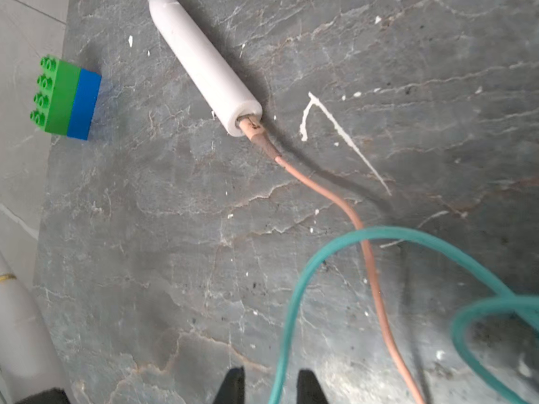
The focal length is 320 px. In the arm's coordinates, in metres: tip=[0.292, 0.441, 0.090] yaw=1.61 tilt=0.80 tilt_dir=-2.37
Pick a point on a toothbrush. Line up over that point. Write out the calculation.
Toothbrush: pixel (233, 102)
Spot straight below the gripper: (276, 384)
Gap right in the image ≈ -0.063 m
Gap up in the image ≈ 0.112 m
Image right, in the arm's axes = (cos(yaw), sin(yaw)) = (cos(1.61), sin(1.61)) = (-0.039, 0.999)
Image up, in the arm's axes = (-sin(yaw), cos(yaw)) = (-0.999, -0.039)
Move = gap right × image right + gap up × image up = -0.063 × (-0.039, 0.999) + 0.112 × (-0.999, -0.039) = (-0.109, -0.067) m
Target = tip + move = (0.292, 0.441) + (-0.109, -0.067) = (0.183, 0.374) m
Distance to move = √((-0.109)² + (-0.067)²) = 0.128 m
Lined up before moving (within 0.02 m)? 0.128 ≥ 0.02, so no
